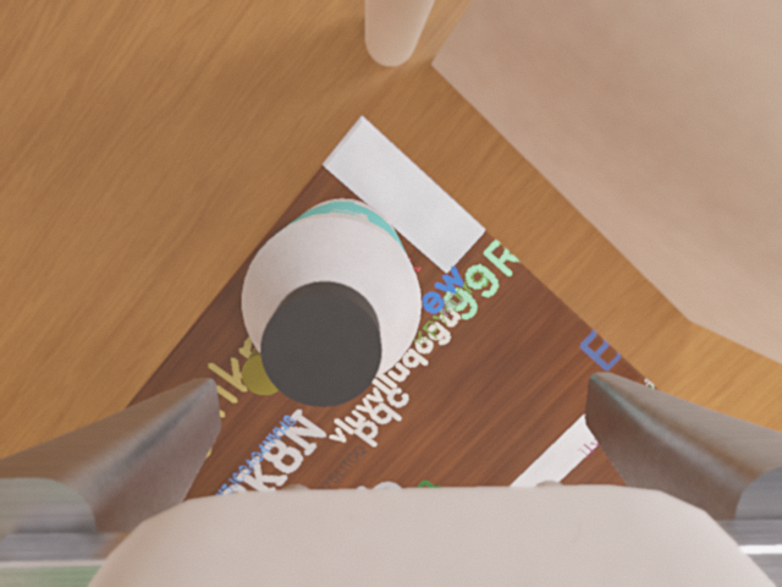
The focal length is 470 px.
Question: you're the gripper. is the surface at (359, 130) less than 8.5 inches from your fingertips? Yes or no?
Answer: Yes.

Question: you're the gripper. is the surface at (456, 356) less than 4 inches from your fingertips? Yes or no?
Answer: No.

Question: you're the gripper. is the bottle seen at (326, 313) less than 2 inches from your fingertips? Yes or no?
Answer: Yes.

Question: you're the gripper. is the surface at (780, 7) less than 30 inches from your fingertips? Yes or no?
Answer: Yes.

